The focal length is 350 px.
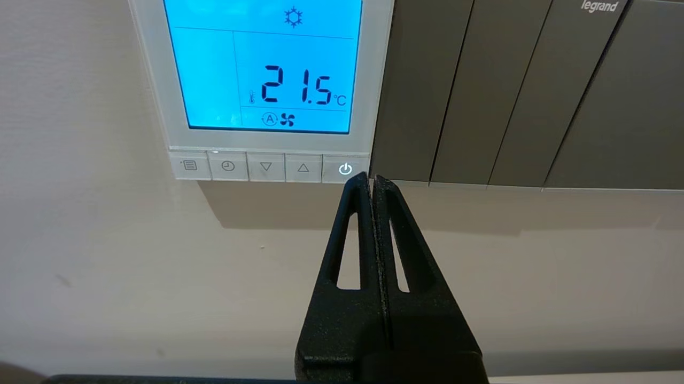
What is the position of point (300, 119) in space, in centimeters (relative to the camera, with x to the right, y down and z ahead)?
(-1.7, -3.2, 14.1)

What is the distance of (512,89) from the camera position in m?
0.14

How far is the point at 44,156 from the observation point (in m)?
0.16

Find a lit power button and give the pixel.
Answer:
[346, 169]

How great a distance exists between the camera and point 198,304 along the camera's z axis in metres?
0.23

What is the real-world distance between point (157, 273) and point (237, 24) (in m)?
0.16

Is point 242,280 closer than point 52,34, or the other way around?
point 52,34

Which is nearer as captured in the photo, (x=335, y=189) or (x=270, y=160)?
(x=270, y=160)

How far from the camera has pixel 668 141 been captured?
0.16 meters

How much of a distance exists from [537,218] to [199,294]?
217 mm

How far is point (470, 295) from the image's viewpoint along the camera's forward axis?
24.6cm

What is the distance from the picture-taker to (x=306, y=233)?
200mm

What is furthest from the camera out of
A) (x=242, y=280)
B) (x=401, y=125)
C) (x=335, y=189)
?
(x=242, y=280)

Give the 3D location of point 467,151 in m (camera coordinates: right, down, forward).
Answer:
(0.056, -0.021, 0.155)

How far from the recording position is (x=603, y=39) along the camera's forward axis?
0.428 feet

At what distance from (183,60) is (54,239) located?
0.471 ft

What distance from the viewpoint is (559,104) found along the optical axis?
0.14 meters

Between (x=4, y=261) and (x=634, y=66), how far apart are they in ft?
1.09
